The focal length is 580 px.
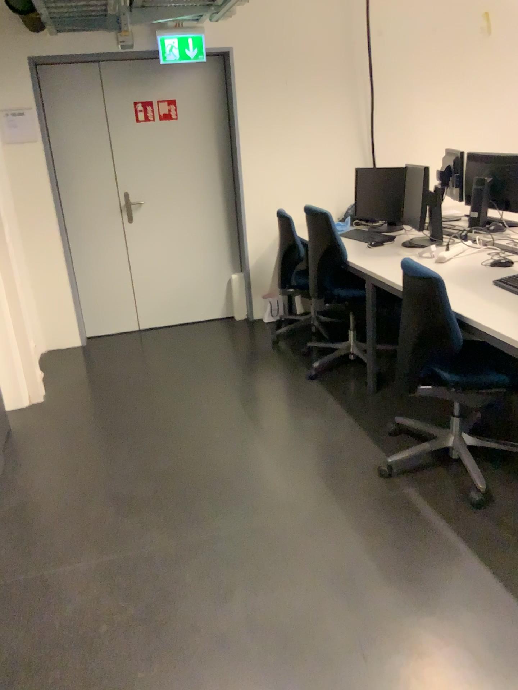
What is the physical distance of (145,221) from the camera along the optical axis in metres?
4.48

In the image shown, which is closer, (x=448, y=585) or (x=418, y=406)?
(x=448, y=585)

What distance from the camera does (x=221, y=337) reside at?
4434 millimetres

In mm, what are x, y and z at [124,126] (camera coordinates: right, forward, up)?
(-980, 4234, 1545)

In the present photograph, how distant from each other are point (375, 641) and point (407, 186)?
9.54 ft

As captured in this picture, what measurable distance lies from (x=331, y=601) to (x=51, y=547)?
1109 mm

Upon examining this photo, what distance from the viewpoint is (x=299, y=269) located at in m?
4.21

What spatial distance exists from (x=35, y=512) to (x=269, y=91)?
10.7 ft

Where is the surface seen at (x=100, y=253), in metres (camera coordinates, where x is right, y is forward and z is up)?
(-1.22, 4.46, 0.65)

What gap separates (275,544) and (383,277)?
4.99 ft

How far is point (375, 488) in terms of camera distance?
97.6 inches

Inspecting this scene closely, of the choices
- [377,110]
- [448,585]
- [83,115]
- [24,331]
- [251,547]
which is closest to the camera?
[448,585]

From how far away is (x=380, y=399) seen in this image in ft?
10.7

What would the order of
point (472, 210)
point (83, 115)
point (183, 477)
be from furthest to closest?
point (83, 115)
point (472, 210)
point (183, 477)

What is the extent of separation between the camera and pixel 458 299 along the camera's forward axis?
249cm

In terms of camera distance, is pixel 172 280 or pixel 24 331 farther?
pixel 172 280

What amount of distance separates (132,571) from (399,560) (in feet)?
3.16

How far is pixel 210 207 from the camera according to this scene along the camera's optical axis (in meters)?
4.59

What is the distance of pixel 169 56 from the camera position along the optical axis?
397 centimetres

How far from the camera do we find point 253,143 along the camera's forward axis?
171 inches

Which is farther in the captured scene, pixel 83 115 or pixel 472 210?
pixel 83 115

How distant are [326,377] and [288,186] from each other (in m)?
1.69

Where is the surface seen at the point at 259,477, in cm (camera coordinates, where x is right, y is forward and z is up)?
(1, 263, -64)
